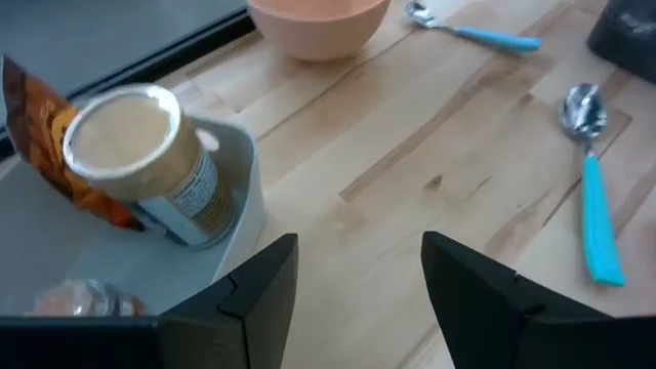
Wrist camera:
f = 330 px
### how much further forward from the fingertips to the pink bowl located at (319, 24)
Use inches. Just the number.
8

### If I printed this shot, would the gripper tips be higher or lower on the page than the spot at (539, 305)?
higher

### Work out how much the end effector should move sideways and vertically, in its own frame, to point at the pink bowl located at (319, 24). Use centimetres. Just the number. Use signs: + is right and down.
[-2, -9]

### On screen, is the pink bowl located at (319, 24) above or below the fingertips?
above

